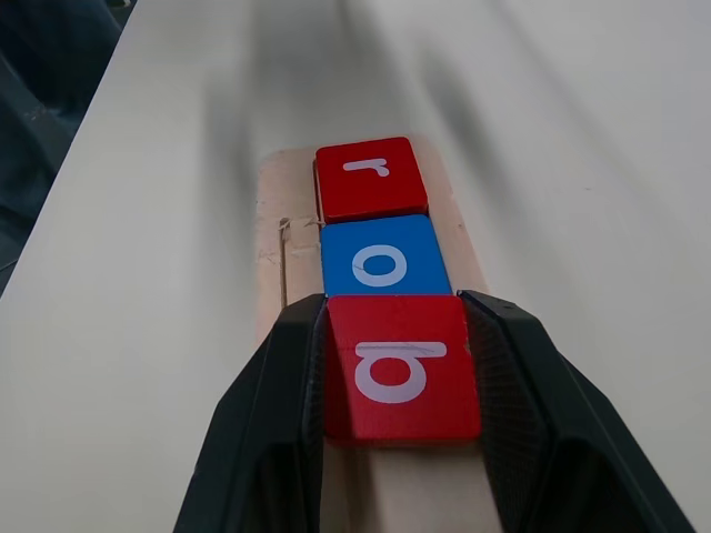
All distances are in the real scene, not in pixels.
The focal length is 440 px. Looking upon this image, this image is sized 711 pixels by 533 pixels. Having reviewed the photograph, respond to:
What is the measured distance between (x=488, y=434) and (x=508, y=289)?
0.177 feet

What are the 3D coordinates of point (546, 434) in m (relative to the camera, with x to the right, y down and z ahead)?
(0.027, 0.024, 0.061)

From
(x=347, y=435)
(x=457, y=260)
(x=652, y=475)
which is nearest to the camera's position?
(x=652, y=475)

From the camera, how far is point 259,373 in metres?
0.073

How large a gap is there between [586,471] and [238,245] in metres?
0.109

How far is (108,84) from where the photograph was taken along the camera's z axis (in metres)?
0.202

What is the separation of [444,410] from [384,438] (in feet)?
0.042

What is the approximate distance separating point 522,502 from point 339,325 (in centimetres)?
4.7

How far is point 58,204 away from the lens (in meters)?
0.157

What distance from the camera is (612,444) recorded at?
60 mm

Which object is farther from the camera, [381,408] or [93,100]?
[93,100]

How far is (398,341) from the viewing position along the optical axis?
0.304ft

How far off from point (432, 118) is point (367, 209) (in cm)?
7.2

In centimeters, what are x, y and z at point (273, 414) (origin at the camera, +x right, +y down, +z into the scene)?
(-1.1, 2.1, 6.3)

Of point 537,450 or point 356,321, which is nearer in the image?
point 537,450

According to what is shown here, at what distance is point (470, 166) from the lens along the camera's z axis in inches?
5.99

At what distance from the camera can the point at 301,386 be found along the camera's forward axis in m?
0.069

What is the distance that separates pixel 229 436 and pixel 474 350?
0.166 feet

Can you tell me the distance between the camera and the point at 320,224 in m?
0.123

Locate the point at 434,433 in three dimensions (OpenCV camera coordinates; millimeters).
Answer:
(16, 31, 82)

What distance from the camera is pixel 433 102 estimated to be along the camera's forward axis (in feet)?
0.577

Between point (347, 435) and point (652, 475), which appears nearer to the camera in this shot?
point (652, 475)

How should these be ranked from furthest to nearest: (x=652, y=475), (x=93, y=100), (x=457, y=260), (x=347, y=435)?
(x=93, y=100), (x=457, y=260), (x=347, y=435), (x=652, y=475)
